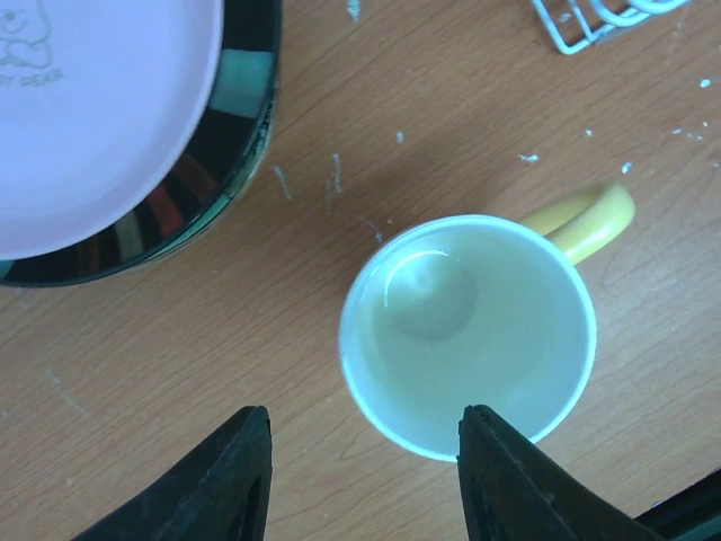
- is the pale yellow mug left of the jaws
(yes/no)
- no
- Advance the TCP 6.9 centimetres along its approach direction: would it remain short of the pink plate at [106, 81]? (yes/no)
- yes
- Gripper needs to face the pink plate. What's the shift across and up/down (centimetres)? Roughly is fine. Say it as you would aloud.
- left eleven centimetres; up seven centimetres
